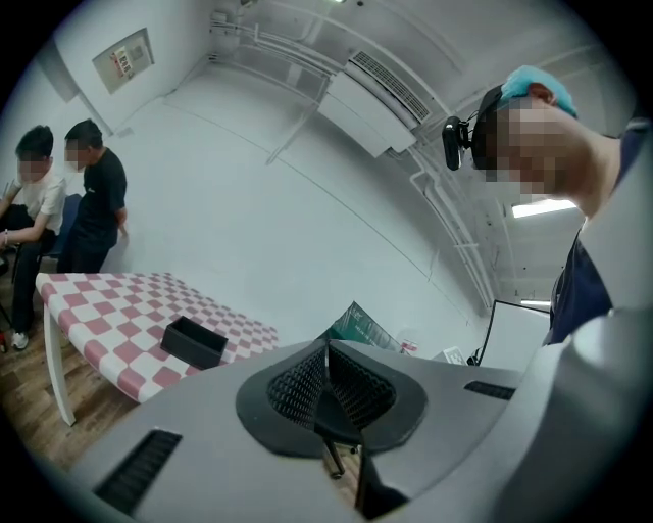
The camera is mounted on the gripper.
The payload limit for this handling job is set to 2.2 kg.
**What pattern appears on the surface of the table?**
A pink and white checked pattern.

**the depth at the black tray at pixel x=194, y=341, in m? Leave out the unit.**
0.4

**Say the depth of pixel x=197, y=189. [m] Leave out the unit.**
1.0

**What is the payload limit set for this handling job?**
2.2 kg.

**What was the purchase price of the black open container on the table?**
Cannot be determined from the photo.

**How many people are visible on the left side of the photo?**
Two.

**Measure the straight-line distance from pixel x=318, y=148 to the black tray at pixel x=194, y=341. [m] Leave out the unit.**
1.9

